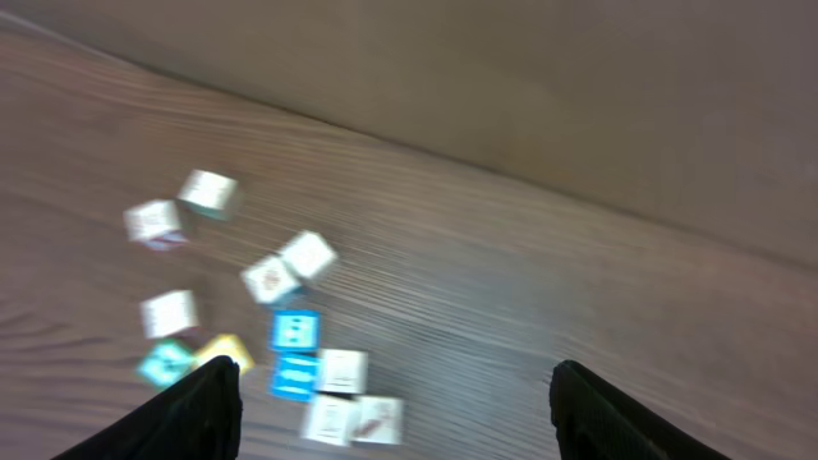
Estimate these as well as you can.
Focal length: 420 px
- Which side should I shove the white picture cube at column 208, row 193 from, right or left, so it slides out of the frame across the closer side edge? Return JSON.
- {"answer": "right"}
- With a dark bar growing down from the image's top, would the blue-faced cube at column 297, row 323 stay uncovered longer than the white picture cube at column 208, row 193? Return JSON.
- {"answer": "yes"}
